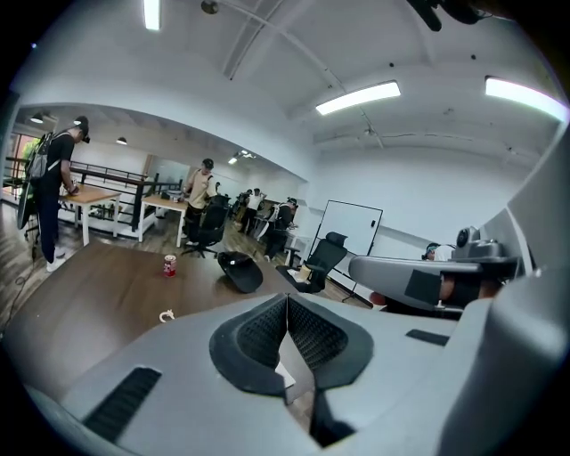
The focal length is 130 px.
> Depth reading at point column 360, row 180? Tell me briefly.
Relative to the camera, point column 360, row 180 sits at a depth of 8.2 feet.
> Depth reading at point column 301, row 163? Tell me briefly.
Relative to the camera, point column 301, row 163 sits at a depth of 10.3 feet.
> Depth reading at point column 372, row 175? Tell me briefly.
Relative to the camera, point column 372, row 175 sits at a depth of 7.6 feet.
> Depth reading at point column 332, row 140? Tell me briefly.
Relative to the camera, point column 332, row 140 sits at a depth of 8.7 feet.
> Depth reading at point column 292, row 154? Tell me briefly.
Relative to the camera, point column 292, row 154 sits at a depth of 9.7 feet.
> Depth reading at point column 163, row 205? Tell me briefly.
Relative to the camera, point column 163, row 205 sits at a depth of 5.7 feet.
